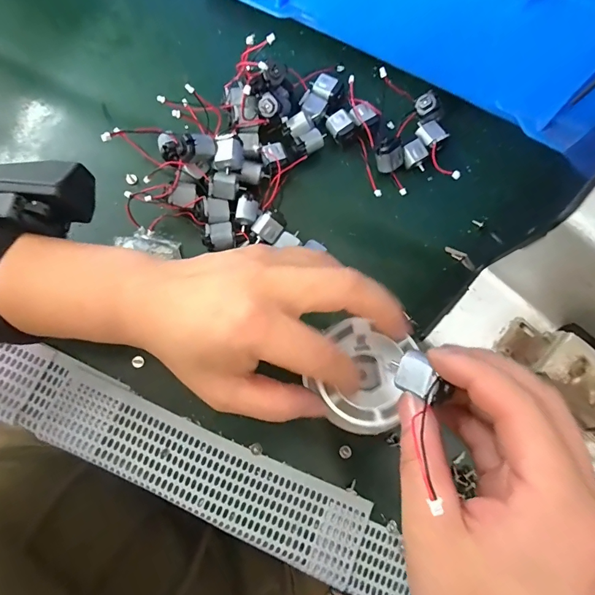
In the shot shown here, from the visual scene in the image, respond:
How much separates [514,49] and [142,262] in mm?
266

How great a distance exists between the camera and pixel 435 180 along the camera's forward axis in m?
0.311

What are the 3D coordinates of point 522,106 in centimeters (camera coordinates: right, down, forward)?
(16.1, -13.7, 28.0)

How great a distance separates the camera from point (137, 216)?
289 millimetres

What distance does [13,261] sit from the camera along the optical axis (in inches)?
7.99

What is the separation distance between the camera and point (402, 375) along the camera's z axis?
17.3 cm

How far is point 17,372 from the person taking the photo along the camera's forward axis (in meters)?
0.273

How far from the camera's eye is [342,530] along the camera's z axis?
0.256 meters

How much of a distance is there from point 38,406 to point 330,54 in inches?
14.15

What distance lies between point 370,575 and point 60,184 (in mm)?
301

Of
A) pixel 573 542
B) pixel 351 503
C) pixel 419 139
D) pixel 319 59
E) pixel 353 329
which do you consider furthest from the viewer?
pixel 319 59

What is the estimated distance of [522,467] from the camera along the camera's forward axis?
122mm

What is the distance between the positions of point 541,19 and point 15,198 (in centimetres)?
30.9

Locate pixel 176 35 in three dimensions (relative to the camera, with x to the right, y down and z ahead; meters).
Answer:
(-0.103, -0.224, 0.332)

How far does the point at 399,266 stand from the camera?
1.027 ft

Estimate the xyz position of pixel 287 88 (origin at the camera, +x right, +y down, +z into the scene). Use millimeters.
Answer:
(-8, -167, 311)

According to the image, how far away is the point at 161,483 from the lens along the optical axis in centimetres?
25.9

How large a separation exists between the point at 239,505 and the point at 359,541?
0.271 feet

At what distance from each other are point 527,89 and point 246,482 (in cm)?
32.9

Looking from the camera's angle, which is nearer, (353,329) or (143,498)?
(353,329)

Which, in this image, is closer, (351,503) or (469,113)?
(351,503)

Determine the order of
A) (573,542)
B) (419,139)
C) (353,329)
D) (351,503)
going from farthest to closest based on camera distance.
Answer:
1. (419,139)
2. (351,503)
3. (353,329)
4. (573,542)

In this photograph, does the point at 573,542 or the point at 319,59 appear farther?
the point at 319,59
